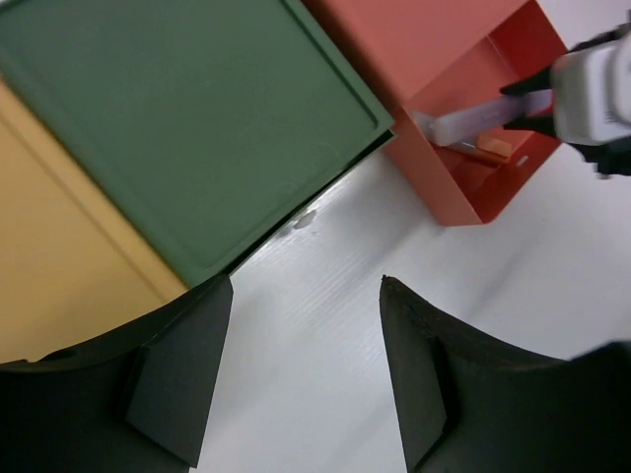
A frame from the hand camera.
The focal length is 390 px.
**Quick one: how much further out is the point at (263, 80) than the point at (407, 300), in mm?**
Depth difference is 148 millimetres.

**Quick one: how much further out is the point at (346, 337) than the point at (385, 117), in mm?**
Depth difference is 57 millimetres.

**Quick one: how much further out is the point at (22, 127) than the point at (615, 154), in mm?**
Depth difference is 50 millimetres.

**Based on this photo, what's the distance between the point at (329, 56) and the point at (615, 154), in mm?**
Roughly 186 millimetres.

